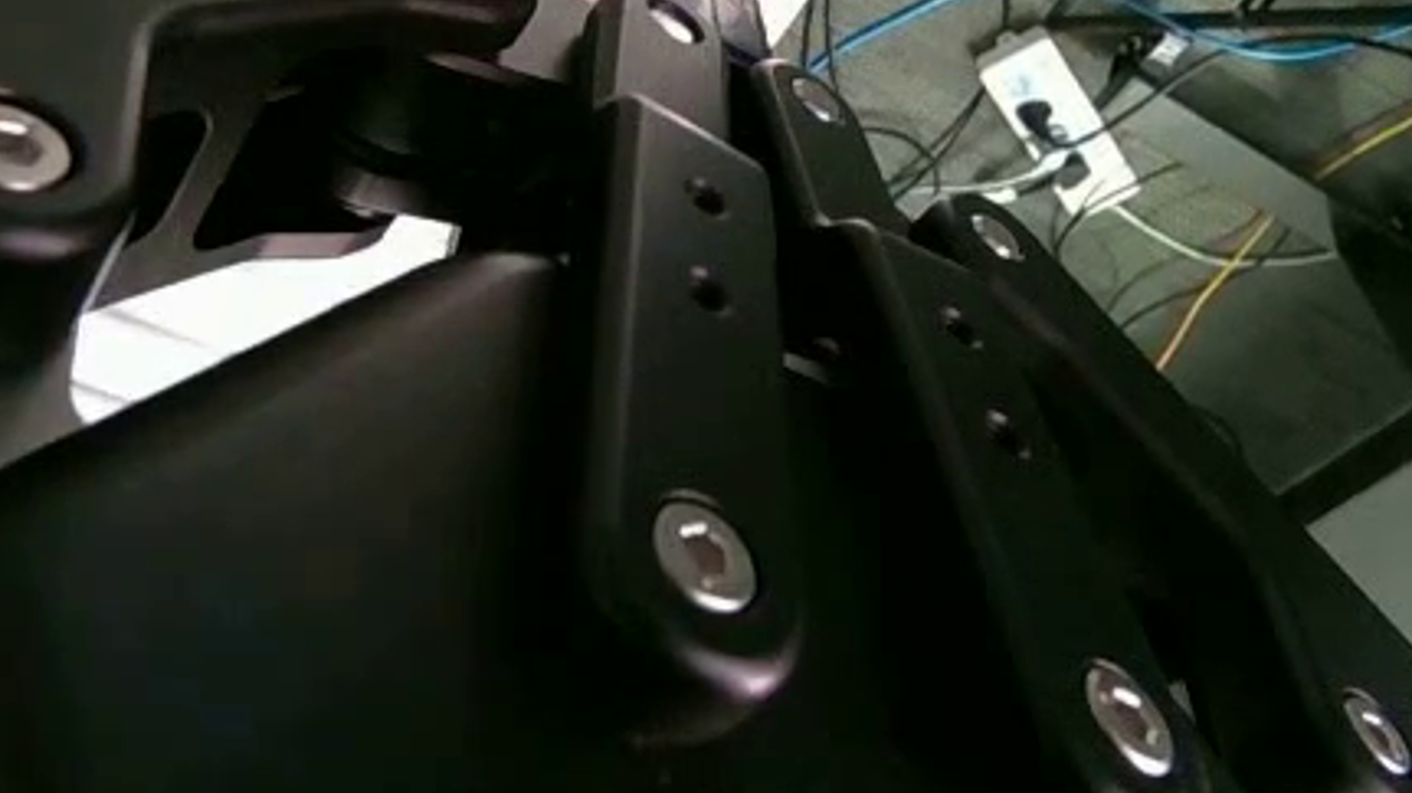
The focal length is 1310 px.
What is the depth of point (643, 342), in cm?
8.5
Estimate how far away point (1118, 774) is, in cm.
7.3
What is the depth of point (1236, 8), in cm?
123.6
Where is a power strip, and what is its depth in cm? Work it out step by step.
Location: (1030, 77)
Endpoints: (1025, 144), (1093, 99)
Span in pixels = √((1093 − 1025)² + (144 − 99)²) = 82 px
Physical span ≈ 7.8 cm
Distance = focal length × physical span / span in pixels = 1310 × 7.8 / 82 = 124.6 cm
